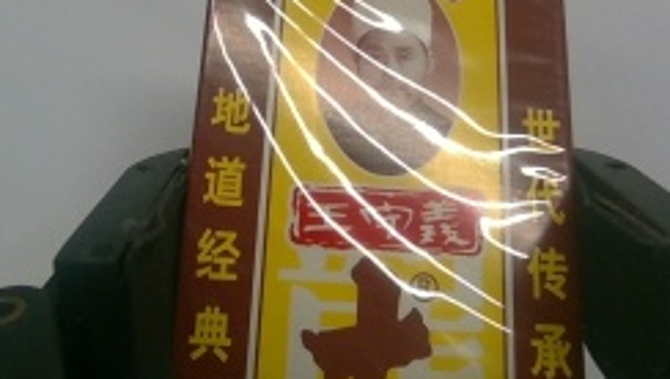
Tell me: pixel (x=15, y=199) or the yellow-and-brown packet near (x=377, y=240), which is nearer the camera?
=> The yellow-and-brown packet near (x=377, y=240) is closer.
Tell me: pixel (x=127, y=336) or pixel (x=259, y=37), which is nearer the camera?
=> Pixel (x=127, y=336) is closer.
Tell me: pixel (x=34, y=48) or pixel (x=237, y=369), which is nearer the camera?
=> Pixel (x=237, y=369) is closer.
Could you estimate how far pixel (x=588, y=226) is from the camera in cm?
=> 8.4 centimeters or so.
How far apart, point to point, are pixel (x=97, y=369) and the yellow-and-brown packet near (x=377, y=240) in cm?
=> They're about 4.0 centimeters apart.
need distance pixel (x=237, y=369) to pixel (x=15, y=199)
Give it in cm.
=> Best guess: 10.7 centimeters.
